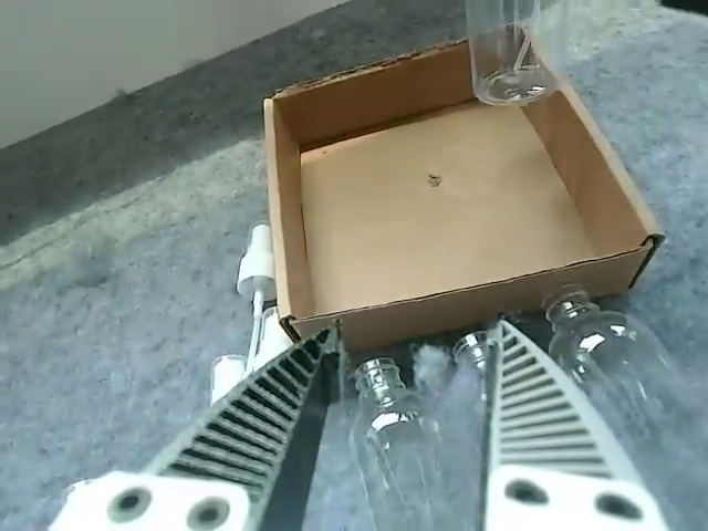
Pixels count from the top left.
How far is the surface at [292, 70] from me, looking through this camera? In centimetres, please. 37.0 centimetres
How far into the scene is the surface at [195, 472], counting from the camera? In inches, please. 3.3 inches
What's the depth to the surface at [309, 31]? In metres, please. 0.394 metres
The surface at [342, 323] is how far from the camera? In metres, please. 0.210 metres
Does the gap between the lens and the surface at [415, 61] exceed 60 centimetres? no
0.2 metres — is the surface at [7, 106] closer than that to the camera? no
